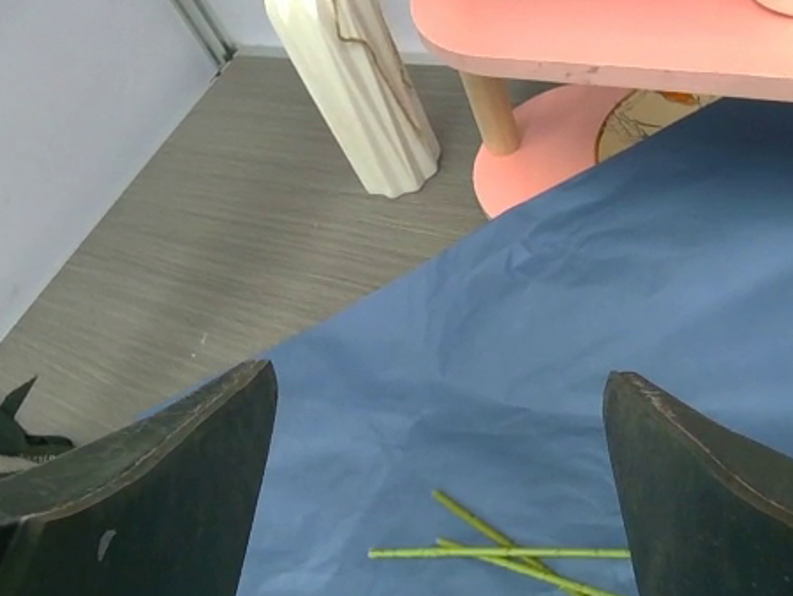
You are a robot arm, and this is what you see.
Input: What is the distance that the fingertips are from the cream ribbed vase?
Output: 0.411 m
